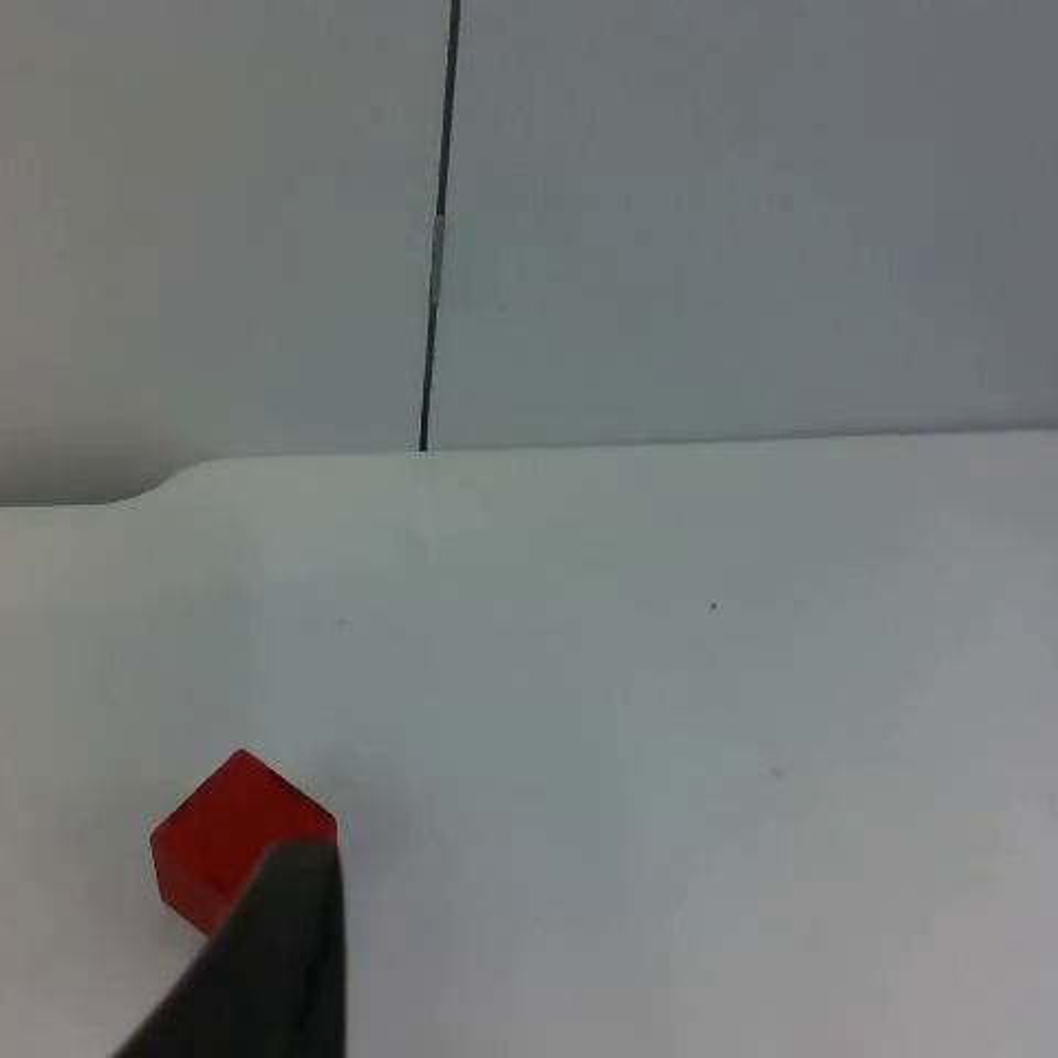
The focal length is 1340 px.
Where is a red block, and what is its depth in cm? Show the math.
Pixel: (245, 810)
Opposite edges: (171, 907), (294, 788)
Size in pixels = √((294 − 171)² + (907 − 788)²) = 171 px
Real size ≈ 6.7 cm
Depth = focal length × real size ÷ size in pixels = 1340 × 6.7 ÷ 171 = 52.5 cm
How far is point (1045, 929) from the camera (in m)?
0.529
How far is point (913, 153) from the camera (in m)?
0.582
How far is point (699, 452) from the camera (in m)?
0.710
